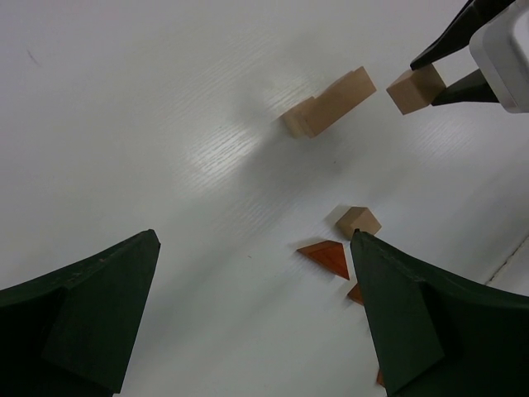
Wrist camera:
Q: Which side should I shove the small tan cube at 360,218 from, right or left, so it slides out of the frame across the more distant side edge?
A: right
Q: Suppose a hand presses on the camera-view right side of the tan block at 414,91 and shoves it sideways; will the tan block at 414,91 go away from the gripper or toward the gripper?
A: toward the gripper
